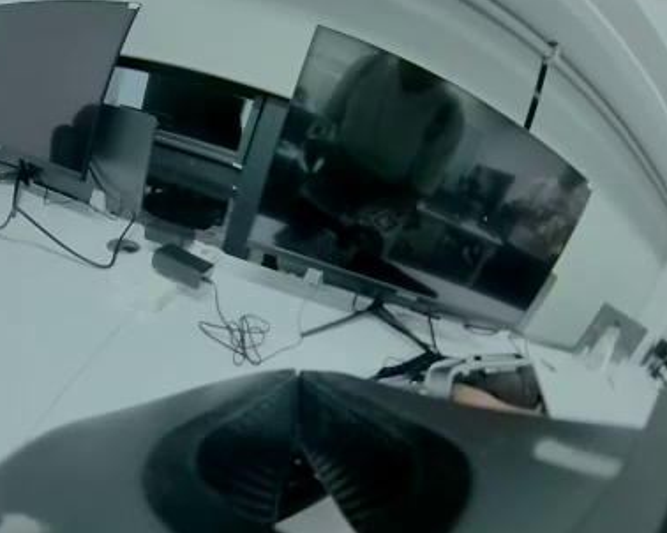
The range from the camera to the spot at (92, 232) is 41.6 cm.
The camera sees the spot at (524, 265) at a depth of 50.5 cm.
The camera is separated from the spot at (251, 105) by 75.5 cm.
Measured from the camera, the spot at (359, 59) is 32.1 cm away.
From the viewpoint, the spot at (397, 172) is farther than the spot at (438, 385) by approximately 15.8 cm.
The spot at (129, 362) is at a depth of 25.5 cm.
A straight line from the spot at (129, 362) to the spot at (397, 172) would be 45.6 cm long.
